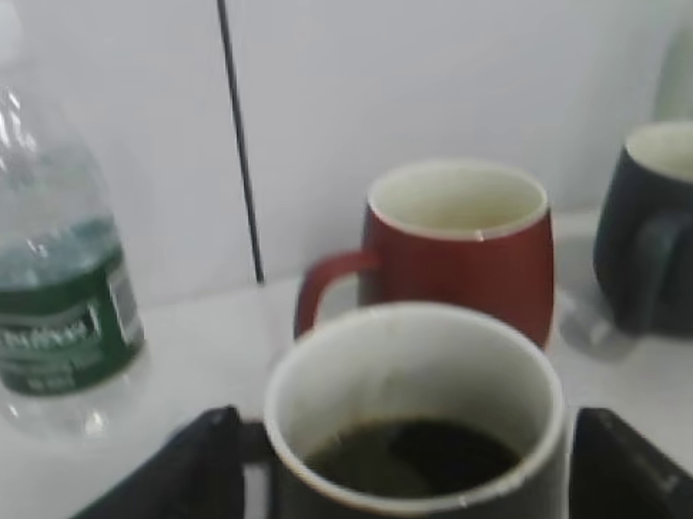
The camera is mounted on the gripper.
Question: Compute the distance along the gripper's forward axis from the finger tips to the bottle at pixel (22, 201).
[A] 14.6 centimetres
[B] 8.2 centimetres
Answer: A

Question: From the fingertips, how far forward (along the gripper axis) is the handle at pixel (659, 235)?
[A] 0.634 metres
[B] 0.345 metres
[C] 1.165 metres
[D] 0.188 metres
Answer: D

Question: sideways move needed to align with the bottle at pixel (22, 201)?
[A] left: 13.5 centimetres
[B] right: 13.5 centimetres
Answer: A

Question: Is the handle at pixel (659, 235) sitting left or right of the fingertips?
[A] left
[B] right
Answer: B

